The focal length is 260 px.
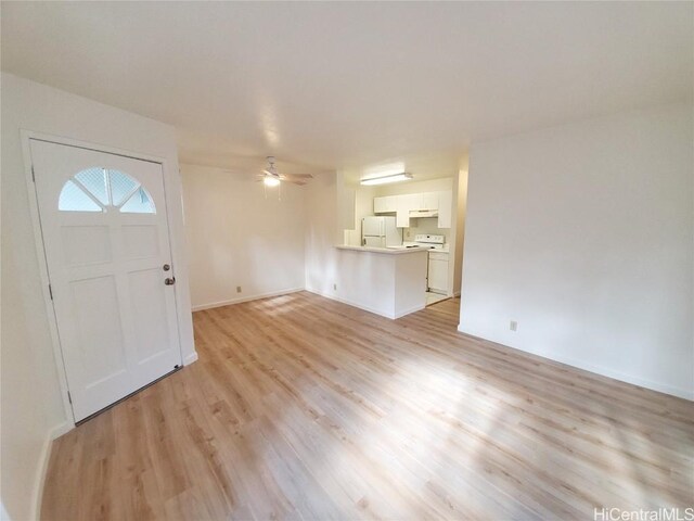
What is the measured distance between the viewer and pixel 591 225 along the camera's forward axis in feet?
8.11

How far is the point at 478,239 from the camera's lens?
325 centimetres

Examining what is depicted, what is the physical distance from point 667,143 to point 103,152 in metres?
4.53

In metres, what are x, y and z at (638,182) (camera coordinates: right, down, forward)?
(2.53, -0.67, 2.24)

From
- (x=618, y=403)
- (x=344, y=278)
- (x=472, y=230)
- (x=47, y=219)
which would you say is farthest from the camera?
(x=344, y=278)

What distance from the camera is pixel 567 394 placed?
2.24 meters

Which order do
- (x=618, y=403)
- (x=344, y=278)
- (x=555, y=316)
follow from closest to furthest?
(x=618, y=403), (x=555, y=316), (x=344, y=278)

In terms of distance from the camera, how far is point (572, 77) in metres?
1.73

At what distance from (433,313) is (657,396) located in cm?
244

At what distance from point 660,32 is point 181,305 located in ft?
12.8

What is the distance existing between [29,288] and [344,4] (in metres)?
2.52

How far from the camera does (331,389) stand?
7.63ft

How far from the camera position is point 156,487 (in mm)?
1448

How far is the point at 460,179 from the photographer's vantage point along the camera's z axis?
15.6 ft

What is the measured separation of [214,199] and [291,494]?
4.34 meters

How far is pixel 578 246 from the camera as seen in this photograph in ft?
8.38

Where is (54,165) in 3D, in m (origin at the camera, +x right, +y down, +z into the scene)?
(-2.04, -0.66, 1.80)

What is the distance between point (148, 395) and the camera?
2.24 m

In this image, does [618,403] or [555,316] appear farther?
[555,316]

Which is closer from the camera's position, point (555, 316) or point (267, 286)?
point (555, 316)

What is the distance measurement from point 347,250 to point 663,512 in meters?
4.06

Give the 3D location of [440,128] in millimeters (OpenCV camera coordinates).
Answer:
(964, -1355, 2652)

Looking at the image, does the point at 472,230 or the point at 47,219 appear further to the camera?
the point at 472,230
